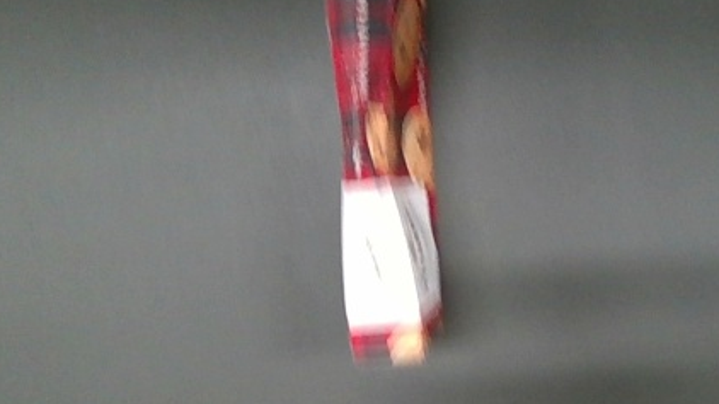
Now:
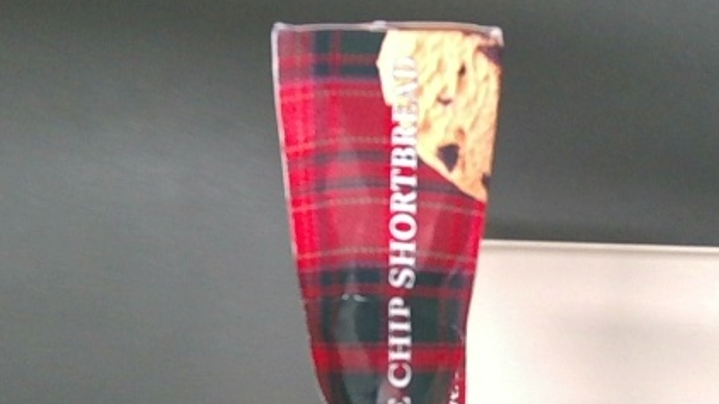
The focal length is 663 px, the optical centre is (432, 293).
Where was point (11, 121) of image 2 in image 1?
[491, 49]
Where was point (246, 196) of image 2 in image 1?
[717, 87]
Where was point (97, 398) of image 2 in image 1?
[586, 299]
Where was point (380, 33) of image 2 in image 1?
moved
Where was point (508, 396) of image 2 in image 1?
out of view
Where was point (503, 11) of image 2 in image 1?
out of view
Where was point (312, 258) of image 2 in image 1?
moved
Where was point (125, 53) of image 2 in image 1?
out of view
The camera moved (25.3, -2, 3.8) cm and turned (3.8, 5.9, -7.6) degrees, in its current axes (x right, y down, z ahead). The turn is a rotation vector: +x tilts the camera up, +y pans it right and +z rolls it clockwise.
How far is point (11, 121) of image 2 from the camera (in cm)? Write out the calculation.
Same point in image 1: (491, 49)
Lens distortion: small
Without the rotation = (491, 49) rotated by (-3.8, -5.9, 7.6) degrees = (450, 104)
Parallax in x = 450 - 11 = 439 px
Pixels from centre = 450 - 432 = 18 px
Depth = (focal length * move right - pixels from centre * move ahead) / parallax = (663 * 25.3 - 18 * 3.8) / 439 = (16773.9 - 68.4) / 439 = 16705.5 / 439 = 38.1 cm
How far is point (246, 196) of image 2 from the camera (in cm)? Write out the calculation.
Same point in image 1: (717, 87)
Lens distortion: small
Without the rotation = (717, 87) rotated by (-3.8, -5.9, 7.6) degrees = (656, 174)
Parallax in x = 656 - 246 = 410 px
Pixels from centre = 656 - 432 = 224 px
Depth = (focal length * move right - pixels from centre * move ahead) / parallax = (663 * 25.3 - 224 * 3.8) / 410 = (16773.9 - 851.2) / 410 = 15922.7 / 410 = 38.8 cm
